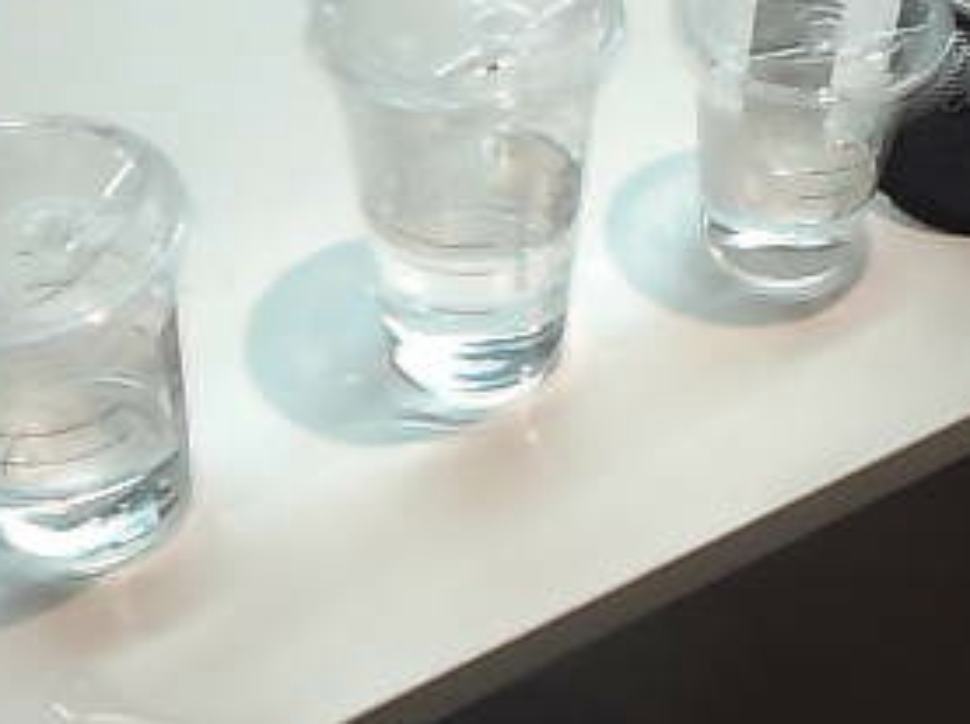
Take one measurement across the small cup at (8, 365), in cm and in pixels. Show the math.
Physical size: about 13.5 cm
Endpoints: (5, 120), (11, 547)
Apparent size = sqrt((11 - 5)^2 + (547 - 120)^2) = 427 px
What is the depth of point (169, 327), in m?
0.469
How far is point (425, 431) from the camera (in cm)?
55.3
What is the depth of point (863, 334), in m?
0.588
